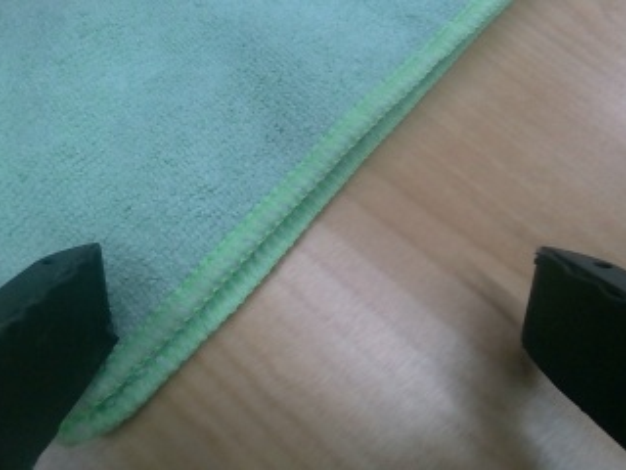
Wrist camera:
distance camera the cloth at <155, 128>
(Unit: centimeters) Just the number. 11.3
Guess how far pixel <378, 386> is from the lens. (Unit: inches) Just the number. 3.8
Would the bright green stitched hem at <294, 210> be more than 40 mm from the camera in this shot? yes
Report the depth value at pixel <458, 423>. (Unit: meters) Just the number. 0.094
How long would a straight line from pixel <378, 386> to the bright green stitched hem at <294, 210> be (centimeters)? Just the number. 4.6
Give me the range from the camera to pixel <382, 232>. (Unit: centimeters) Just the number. 11.0
